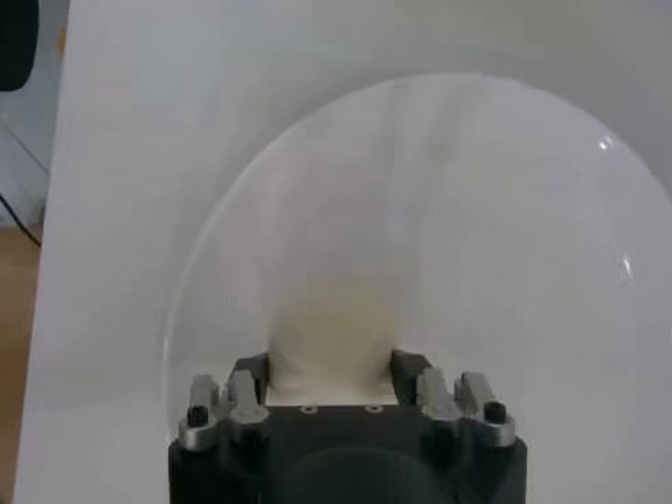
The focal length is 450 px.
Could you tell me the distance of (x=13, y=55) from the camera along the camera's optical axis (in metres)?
0.653

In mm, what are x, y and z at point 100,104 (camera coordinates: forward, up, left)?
(228, 77, 123)

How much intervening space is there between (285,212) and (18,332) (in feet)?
3.023

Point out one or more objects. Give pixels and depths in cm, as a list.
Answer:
- plate (526, 245): 26.6 cm

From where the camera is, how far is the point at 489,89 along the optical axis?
247mm

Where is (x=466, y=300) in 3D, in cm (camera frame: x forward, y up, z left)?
(26.1, -2.8, -7.3)

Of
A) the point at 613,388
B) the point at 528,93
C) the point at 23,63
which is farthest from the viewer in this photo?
the point at 23,63

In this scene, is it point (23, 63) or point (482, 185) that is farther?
point (23, 63)

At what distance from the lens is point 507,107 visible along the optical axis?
0.820 feet

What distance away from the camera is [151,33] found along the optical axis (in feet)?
0.765

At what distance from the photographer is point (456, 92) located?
0.245 metres

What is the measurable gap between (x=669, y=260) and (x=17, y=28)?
2.770 ft

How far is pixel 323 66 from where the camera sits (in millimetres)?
250

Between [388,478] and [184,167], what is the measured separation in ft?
0.593

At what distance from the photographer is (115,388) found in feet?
0.745

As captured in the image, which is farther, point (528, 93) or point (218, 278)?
point (528, 93)

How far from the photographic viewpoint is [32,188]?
0.704m

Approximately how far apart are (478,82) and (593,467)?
23.5 centimetres
